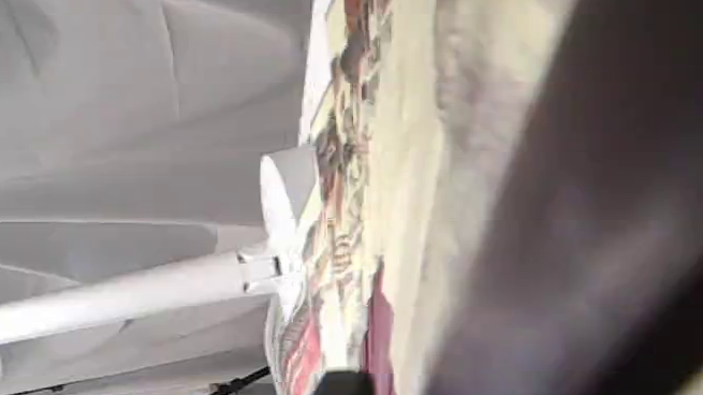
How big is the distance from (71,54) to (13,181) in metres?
0.414

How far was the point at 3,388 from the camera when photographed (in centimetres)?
278.7

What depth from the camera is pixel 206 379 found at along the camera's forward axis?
3170 mm

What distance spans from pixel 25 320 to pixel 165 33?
1030 millimetres

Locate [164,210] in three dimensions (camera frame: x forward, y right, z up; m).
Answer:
(2.064, -0.393, -0.028)

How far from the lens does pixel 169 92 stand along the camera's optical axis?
1710 mm

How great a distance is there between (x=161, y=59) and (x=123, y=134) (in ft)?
0.782

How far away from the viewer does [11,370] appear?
2708mm

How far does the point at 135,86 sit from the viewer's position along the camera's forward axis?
1688 mm

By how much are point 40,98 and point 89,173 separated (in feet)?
0.834

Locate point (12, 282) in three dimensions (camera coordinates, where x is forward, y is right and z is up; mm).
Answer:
(2273, -777, -196)

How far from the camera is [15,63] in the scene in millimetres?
1595

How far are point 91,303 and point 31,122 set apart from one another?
3.972 feet

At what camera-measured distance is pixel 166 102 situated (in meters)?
1.735

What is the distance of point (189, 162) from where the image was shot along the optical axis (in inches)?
75.46

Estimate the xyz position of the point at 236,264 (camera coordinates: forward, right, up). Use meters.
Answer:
(0.634, -0.075, -0.044)

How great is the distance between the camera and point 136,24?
1.545 metres

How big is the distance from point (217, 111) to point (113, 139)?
0.673 feet

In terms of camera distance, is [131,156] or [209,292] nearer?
[209,292]
